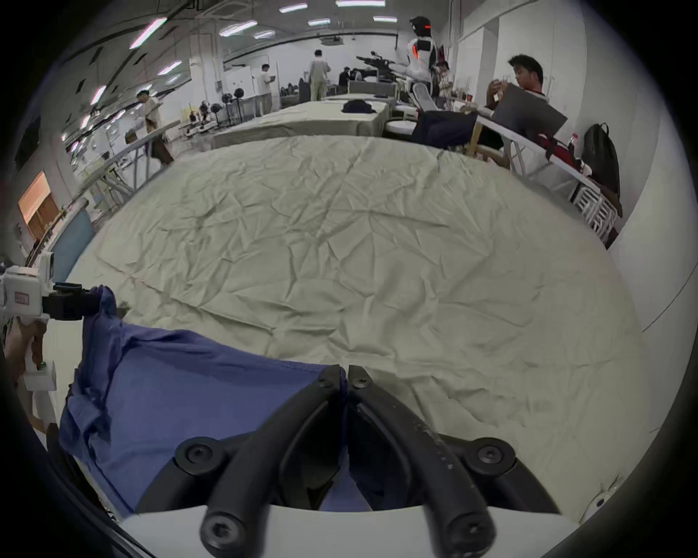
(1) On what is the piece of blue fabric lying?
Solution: A table with a wrinkled pale cloth
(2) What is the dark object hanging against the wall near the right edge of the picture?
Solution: A black backpack
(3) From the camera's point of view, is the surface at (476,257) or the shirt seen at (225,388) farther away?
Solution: the surface at (476,257)
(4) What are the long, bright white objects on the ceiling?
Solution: Ceiling lights
